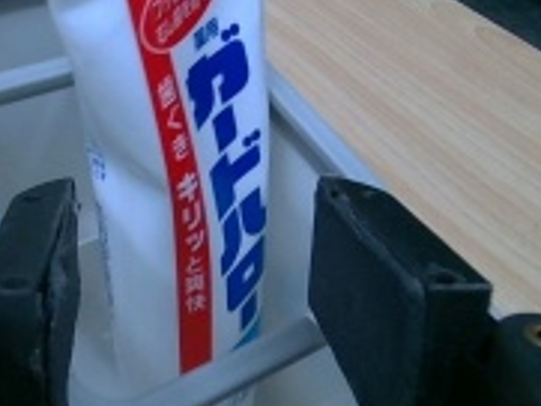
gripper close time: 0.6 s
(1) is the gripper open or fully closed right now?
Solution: open
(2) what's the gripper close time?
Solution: 0.6 s
(3) the depth at the white toothpaste tube at <183, 123>? A rough figure will do. Spell it out.
Solution: twelve centimetres
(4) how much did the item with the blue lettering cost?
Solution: Can't tell its price from the photo.
(5) Depth of the surface at <291, 120> from the viewer? A rough figure will do. Spell it out.
Solution: fifteen centimetres
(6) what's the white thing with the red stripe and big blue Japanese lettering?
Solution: It's a tube of toothpaste.
